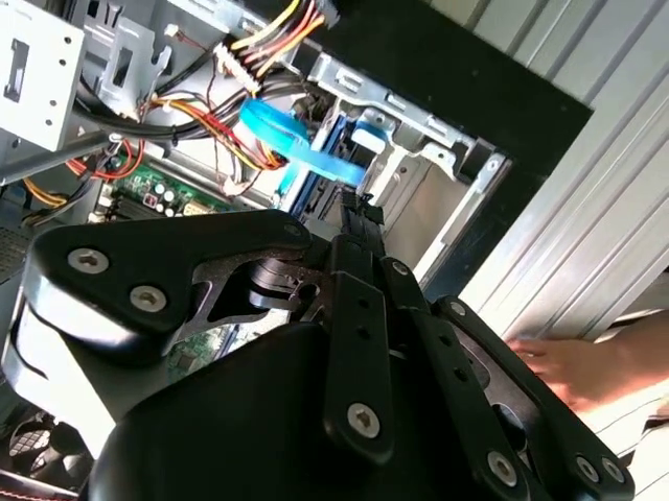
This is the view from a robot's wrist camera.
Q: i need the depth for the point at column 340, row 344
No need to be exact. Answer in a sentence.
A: Relative to the camera, the point at column 340, row 344 sits at a depth of 8 centimeters.
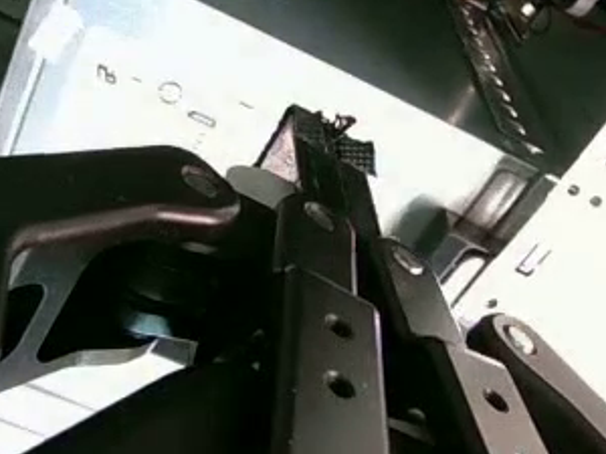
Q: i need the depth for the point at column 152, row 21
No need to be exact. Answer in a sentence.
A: Relative to the camera, the point at column 152, row 21 sits at a depth of 20 centimeters.
